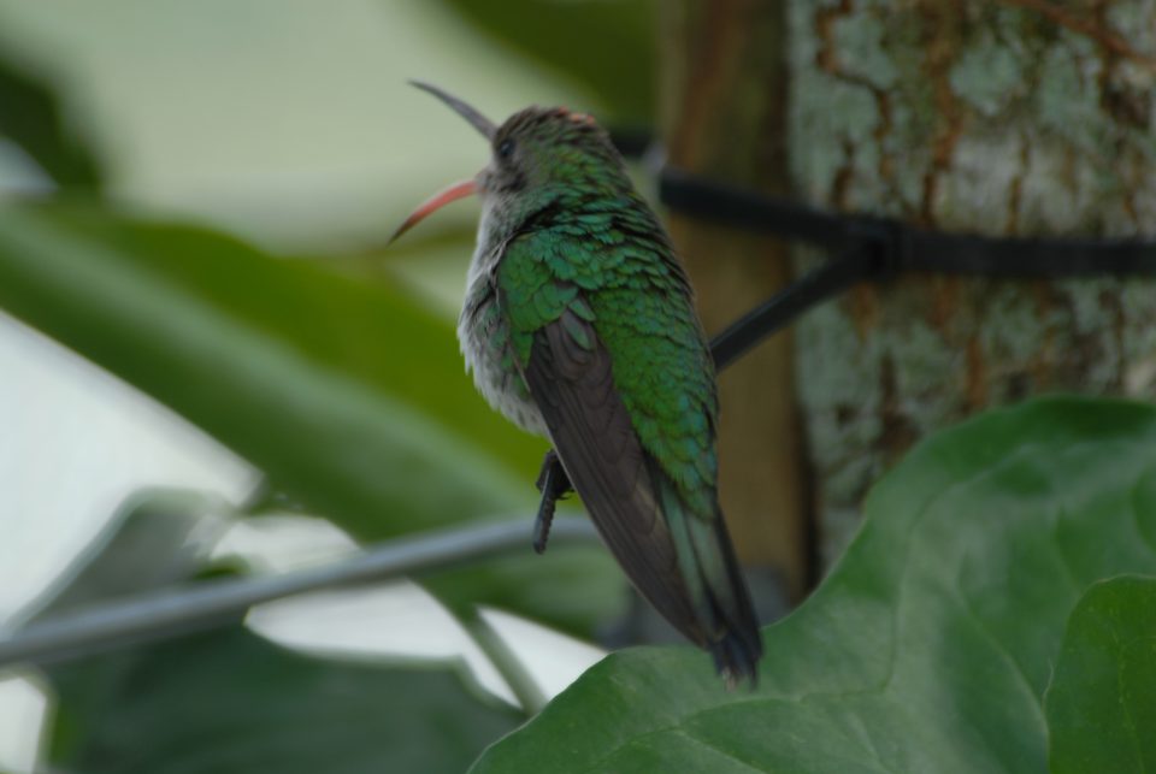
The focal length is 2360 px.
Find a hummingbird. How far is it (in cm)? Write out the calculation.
Location: (600, 366)
Edge pixels: (436, 87), (730, 684)
Span in pixels = √((730 − 436)² + (684 − 87)²) = 665 px
Real span ≈ 9.3 cm
Depth = focal length × real span / span in pixels = 2360 × 9.3 / 665 = 33.0 cm
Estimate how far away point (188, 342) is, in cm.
42.6
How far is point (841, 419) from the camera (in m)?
0.375
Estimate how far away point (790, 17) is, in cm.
36.7
